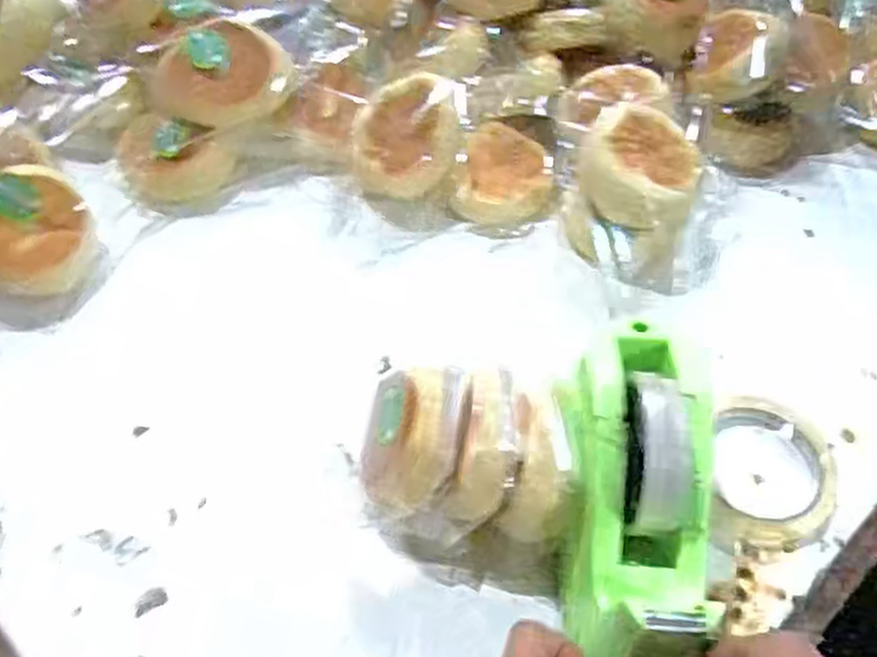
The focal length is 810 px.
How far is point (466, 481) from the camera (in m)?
0.437
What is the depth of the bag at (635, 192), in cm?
62.4
